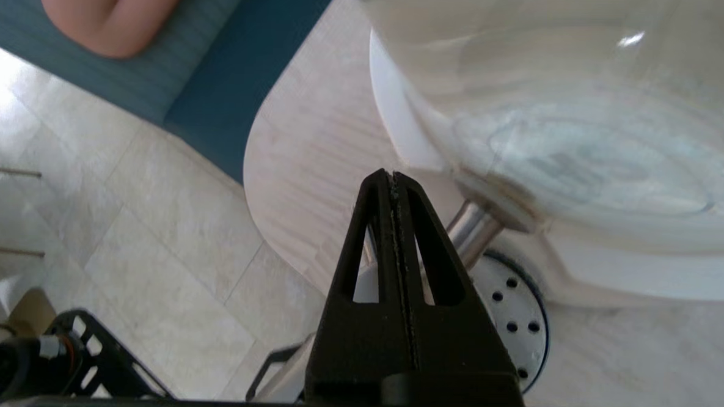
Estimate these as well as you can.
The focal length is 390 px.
What is the distance between the camera and point 324,181?
A: 44 cm
B: 352 cm
C: 176 cm
D: 88 cm
A: 44 cm
How far is point 324,181 to point 14,360?
A: 28 cm
B: 10 cm
C: 48 cm
D: 16 cm
C: 48 cm
Check: point 171,113 nearer than 50 cm to camera?
A: No
B: Yes
A: No
